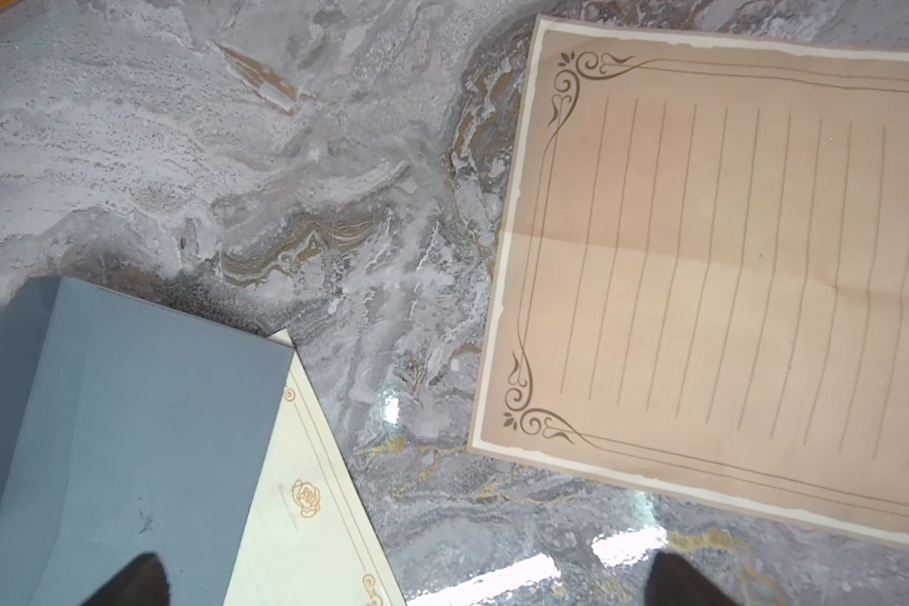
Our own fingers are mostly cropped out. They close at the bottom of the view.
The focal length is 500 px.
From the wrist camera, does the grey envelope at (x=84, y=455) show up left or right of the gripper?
Left
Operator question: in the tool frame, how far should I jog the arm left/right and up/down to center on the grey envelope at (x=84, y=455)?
0.165 m to the left, 0.092 m down
